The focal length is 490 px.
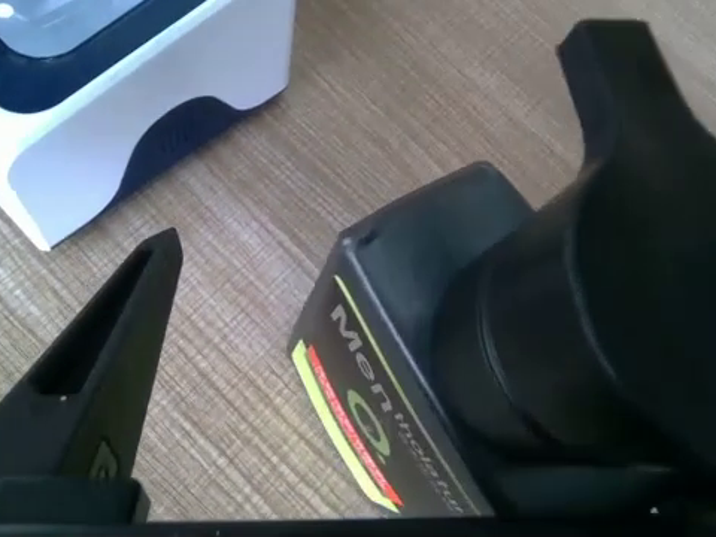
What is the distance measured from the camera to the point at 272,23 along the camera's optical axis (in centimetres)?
14.4

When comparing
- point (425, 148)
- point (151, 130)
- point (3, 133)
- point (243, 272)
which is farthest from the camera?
point (425, 148)

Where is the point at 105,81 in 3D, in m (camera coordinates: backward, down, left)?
(-0.115, -0.046, 0.062)

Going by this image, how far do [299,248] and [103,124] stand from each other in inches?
3.07

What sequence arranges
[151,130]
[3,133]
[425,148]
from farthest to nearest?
[425,148], [151,130], [3,133]

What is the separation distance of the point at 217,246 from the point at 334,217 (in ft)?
0.149

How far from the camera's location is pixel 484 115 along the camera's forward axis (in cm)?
22.0

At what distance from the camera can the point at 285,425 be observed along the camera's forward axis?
0.159 metres

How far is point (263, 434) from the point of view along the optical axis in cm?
15.6

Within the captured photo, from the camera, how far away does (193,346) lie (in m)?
0.160

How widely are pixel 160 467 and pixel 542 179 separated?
0.607 ft

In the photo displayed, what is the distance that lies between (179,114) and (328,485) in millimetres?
126

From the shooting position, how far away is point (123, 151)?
0.137 metres

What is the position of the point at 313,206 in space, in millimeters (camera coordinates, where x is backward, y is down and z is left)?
(-186, -24, 17)

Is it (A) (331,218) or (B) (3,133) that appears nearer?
(B) (3,133)

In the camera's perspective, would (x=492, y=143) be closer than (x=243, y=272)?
No

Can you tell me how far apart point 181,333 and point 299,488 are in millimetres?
63

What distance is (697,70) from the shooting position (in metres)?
0.262

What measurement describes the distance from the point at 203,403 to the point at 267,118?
11.0cm

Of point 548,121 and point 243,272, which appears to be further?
point 548,121

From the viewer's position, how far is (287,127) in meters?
0.193

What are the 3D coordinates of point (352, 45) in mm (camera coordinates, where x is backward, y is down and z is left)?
(-214, -98, 2)

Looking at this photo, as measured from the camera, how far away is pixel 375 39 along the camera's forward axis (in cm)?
21.9
